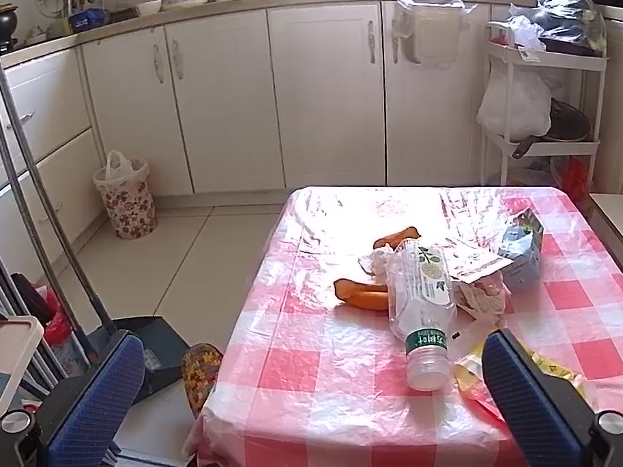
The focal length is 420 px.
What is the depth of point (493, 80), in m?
1.152
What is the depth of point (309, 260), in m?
0.570
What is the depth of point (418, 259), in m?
0.431
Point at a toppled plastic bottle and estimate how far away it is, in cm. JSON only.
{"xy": [422, 300], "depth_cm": 38.9}
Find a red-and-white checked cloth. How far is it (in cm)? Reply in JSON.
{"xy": [312, 417], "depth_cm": 34.4}
